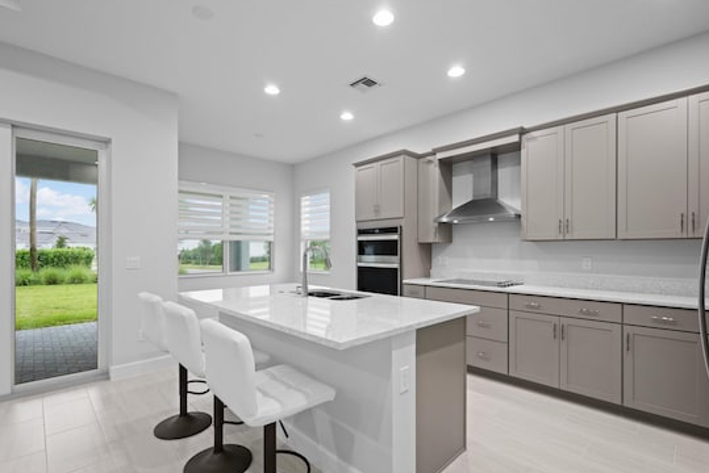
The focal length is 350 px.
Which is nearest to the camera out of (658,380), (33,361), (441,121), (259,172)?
(658,380)

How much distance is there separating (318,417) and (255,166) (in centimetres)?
501

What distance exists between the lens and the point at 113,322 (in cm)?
327

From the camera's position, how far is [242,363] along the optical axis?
4.42 ft

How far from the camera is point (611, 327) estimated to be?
2.68 m

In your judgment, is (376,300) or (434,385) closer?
(434,385)

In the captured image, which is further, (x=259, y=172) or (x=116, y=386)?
(x=259, y=172)

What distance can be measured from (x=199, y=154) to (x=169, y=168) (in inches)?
76.9

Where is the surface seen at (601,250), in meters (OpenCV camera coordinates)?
(2.29, 0.14, 3.27)

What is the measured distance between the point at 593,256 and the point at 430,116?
7.96 feet

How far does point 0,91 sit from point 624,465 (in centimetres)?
523

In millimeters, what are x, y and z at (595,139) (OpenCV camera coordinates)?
(2086, -831, 3099)

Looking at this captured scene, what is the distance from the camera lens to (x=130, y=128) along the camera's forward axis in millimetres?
3447

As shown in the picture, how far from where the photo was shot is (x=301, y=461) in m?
2.02

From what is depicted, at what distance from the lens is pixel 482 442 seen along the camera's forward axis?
226 cm

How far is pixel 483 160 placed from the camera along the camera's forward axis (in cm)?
405

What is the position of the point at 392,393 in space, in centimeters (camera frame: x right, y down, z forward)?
(18, 73, 158)

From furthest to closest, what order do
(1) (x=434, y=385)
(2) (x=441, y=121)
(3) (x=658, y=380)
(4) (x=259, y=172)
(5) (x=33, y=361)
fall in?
(4) (x=259, y=172)
(2) (x=441, y=121)
(5) (x=33, y=361)
(3) (x=658, y=380)
(1) (x=434, y=385)

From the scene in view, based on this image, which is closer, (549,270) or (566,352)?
(566,352)

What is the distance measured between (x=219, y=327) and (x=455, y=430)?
155 centimetres

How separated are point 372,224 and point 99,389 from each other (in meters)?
3.41

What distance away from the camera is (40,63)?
3.01 m

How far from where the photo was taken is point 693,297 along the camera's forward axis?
108 inches
